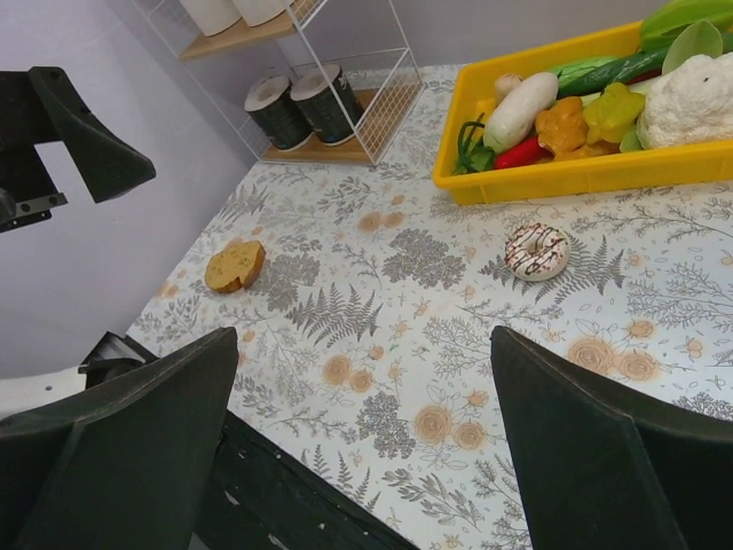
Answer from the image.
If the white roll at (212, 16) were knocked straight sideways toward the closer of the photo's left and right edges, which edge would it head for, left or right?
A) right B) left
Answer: B
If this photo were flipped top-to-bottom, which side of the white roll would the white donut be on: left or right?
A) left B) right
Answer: B
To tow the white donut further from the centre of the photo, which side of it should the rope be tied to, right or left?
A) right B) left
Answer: A
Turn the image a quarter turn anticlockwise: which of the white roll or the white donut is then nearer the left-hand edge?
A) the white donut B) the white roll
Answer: B
